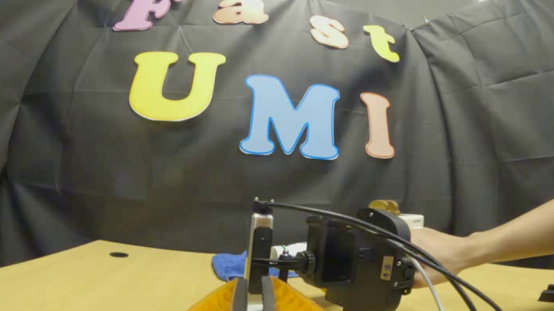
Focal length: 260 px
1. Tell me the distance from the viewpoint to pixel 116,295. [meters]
0.322
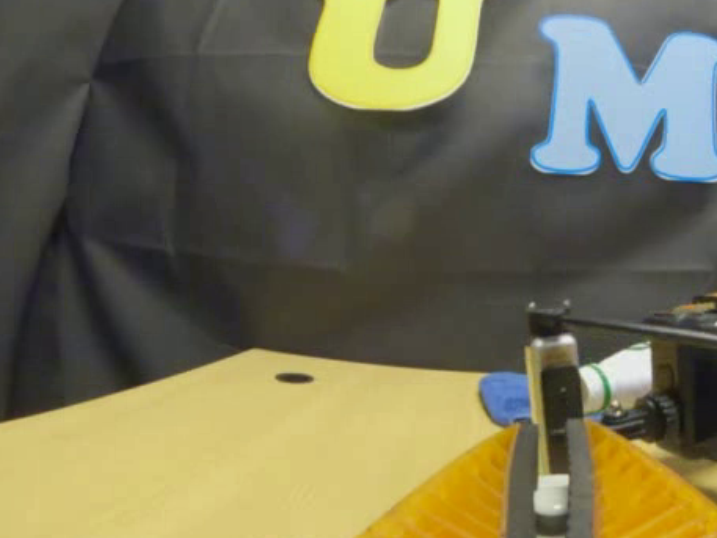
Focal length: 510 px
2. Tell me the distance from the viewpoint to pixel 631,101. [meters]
0.730
